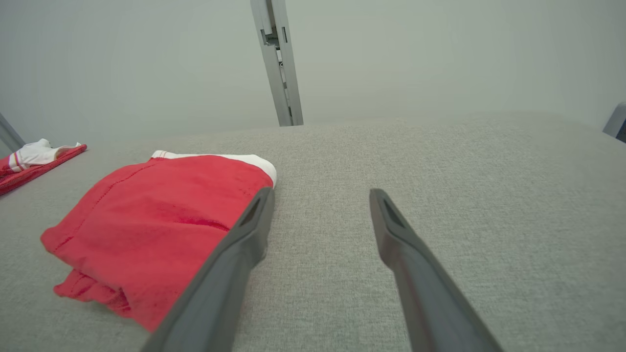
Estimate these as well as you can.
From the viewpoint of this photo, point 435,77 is 64.1 centimeters away.
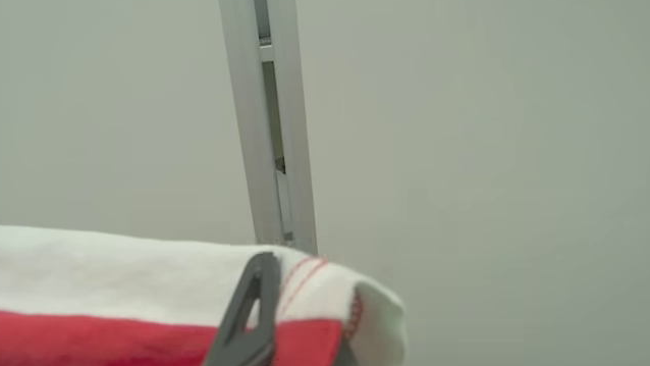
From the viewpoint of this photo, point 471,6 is 55.3 centimeters away.
